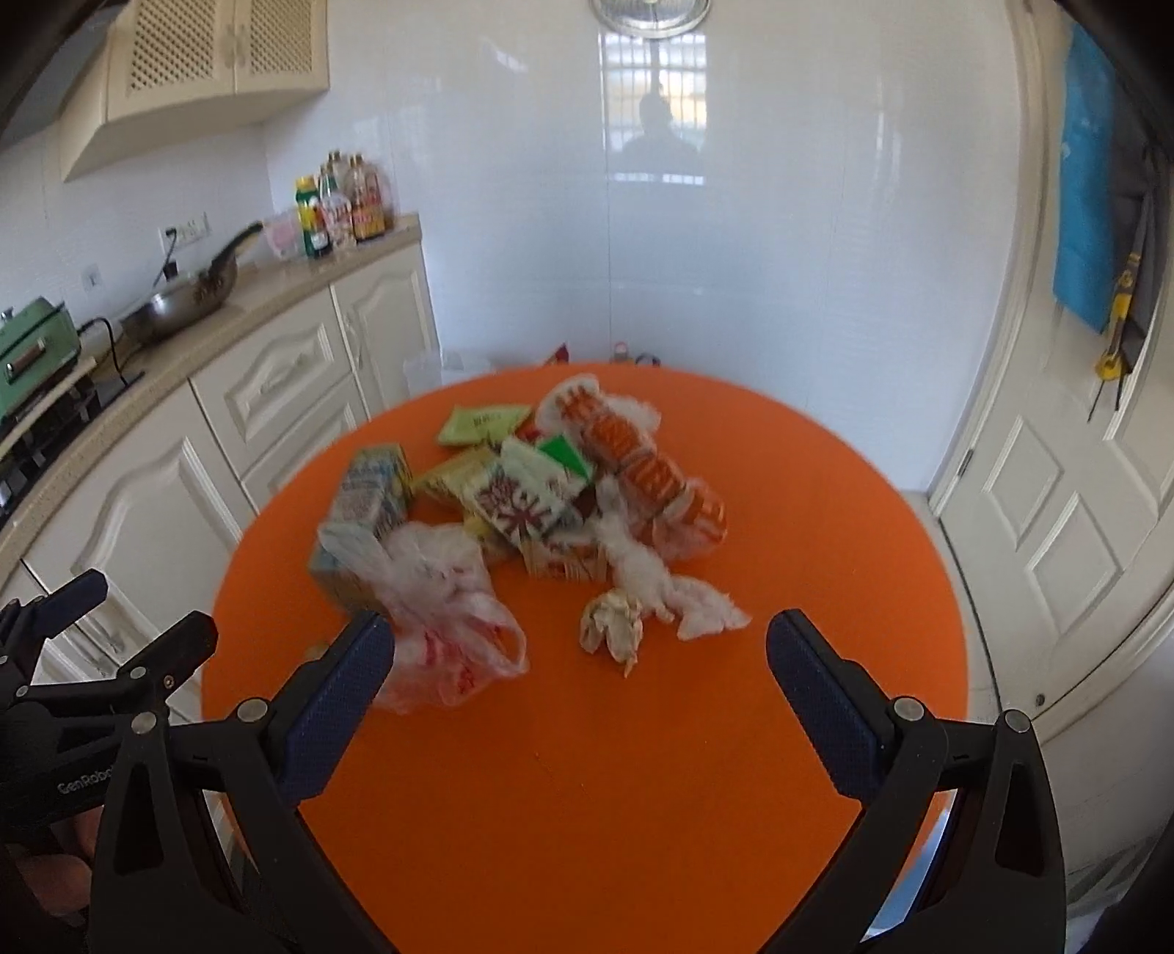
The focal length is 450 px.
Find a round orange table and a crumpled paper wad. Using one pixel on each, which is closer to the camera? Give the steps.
Round orange table: pixel (587, 792), depth: about 17.0 cm
Crumpled paper wad: pixel (613, 624), depth: about 22.4 cm
Comparison: 17.0 < 22.4
Closer to the camera: round orange table
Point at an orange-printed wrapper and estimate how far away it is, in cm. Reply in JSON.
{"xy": [646, 470], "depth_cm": 27.9}
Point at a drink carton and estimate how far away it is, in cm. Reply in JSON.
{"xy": [364, 514], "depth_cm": 24.5}
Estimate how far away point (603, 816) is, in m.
0.160
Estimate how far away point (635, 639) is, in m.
0.220
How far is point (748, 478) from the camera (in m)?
0.331
